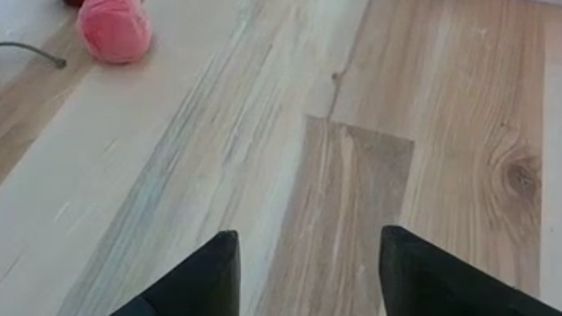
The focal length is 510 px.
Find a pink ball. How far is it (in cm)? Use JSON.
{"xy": [114, 22], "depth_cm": 19.6}
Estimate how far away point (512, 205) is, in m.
0.168
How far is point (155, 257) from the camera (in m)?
0.157
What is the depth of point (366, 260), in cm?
15.6
